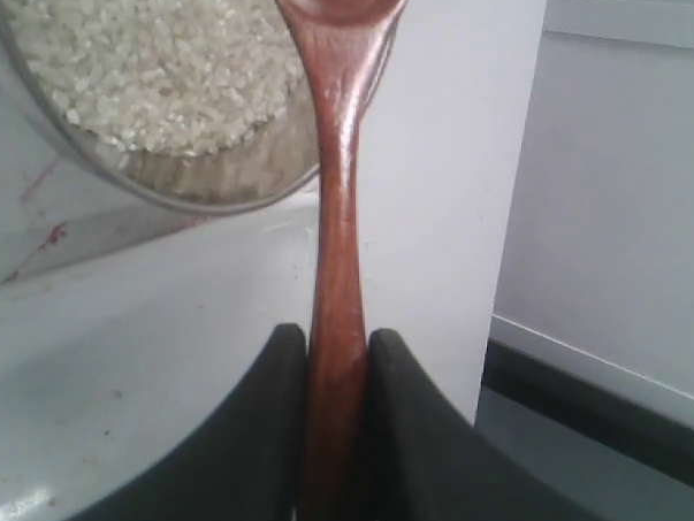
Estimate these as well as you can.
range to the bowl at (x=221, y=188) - 17.8 cm
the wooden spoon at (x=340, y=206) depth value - 11.0 cm
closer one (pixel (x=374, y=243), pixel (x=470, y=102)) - pixel (x=374, y=243)
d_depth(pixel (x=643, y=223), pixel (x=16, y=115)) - 74.7 cm
